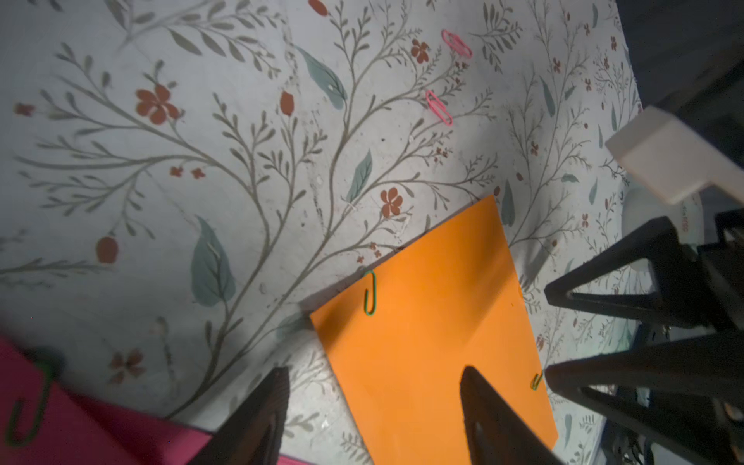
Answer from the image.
As viewed by the camera, the pink paperclip @ <435, 104> sits, relative to the gripper fingers, on the right.
Toward the pink paperclip @ <435, 104>, the green paperclip @ <370, 314> needs a camera-frame move of 4 cm to the right, 12 cm up and 3 cm forward.
